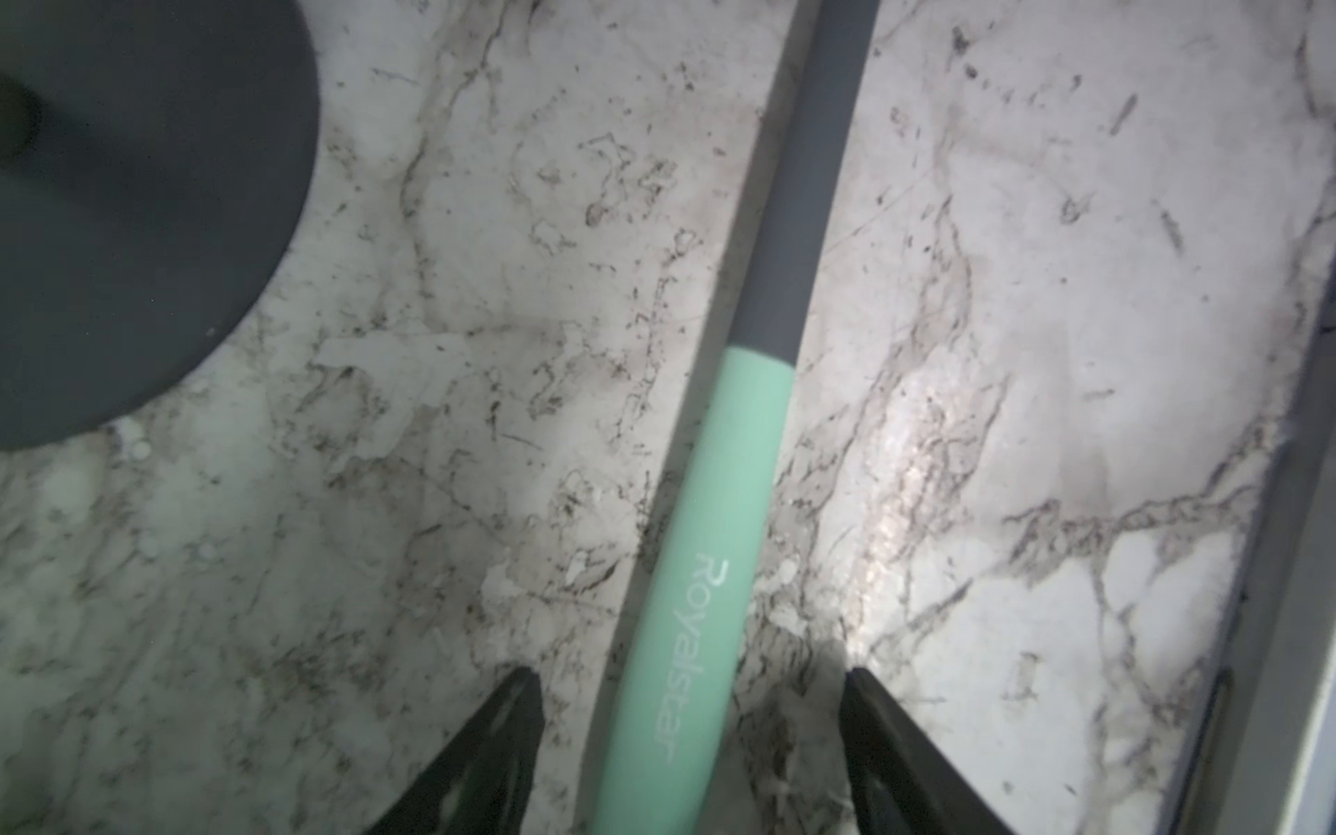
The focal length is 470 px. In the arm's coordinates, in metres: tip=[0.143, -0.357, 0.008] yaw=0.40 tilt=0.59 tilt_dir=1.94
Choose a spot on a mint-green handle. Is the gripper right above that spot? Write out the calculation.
Mint-green handle: pixel (675, 691)
Going straight down, the gripper lands at: (683, 689)
Error right in the image ~ -0.002 m
Error up in the image ~ 0.007 m
Image right, in the arm's axes = (cos(yaw), sin(yaw)) = (cos(0.40), sin(0.40)) = (0.921, 0.389)
Image up, in the arm's axes = (-sin(yaw), cos(yaw)) = (-0.389, 0.921)
Move = error right * image right + error up * image up = -0.002 * (0.921, 0.389) + 0.007 * (-0.389, 0.921) = (-0.005, 0.006) m
New position = tip + move = (0.143, -0.357) + (-0.005, 0.006) = (0.138, -0.351) m
Length of the move = sqrt((-0.005)**2 + 0.006**2) = 0.008 m
Lined up (within 0.02 m)? 0.008 < 0.02, so yes
